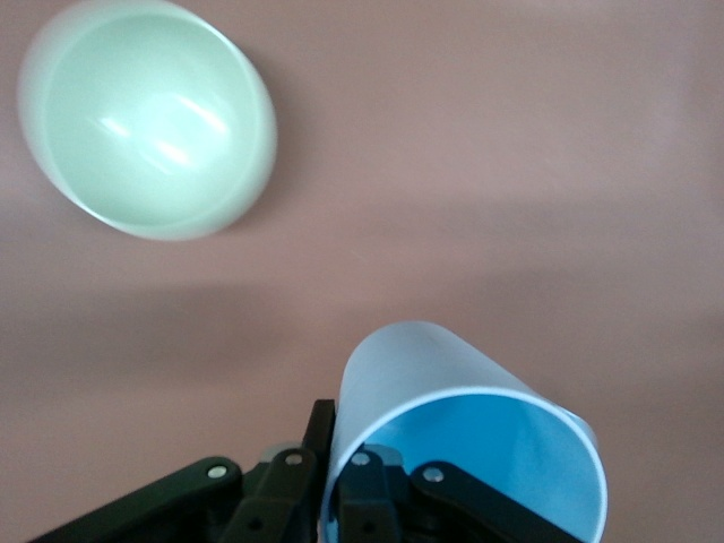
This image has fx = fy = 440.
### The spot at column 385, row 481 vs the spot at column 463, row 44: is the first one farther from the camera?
Nope.

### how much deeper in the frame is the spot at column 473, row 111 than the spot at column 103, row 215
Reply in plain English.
by 8.3 cm

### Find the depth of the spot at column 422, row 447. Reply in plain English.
That's 19.7 cm.

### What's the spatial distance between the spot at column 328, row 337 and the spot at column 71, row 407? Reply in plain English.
It comes to 20.6 cm.

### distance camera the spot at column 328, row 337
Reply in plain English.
Looks like 36.3 cm.

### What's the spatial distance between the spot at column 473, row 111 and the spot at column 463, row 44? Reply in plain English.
It's about 5.1 cm.

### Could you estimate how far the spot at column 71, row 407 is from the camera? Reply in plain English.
It's roughly 33.7 cm from the lens.

